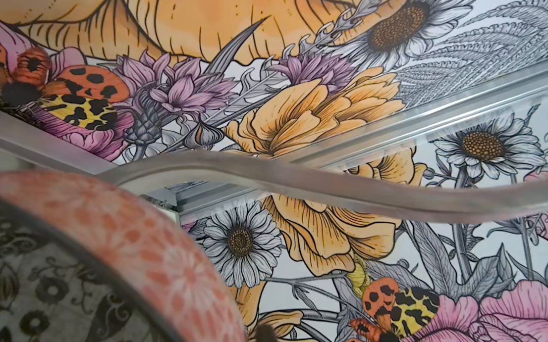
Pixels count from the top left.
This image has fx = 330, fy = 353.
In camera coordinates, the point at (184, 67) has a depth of twenty-five centimetres.
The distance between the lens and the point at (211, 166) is fourteen centimetres.
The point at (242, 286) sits forty-nine centimetres from the camera.
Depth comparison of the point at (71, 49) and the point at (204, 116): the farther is the point at (204, 116).
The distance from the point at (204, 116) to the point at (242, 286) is twenty-seven centimetres.
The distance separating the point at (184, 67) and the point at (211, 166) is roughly fourteen centimetres.
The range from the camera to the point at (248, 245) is fifty-one centimetres.
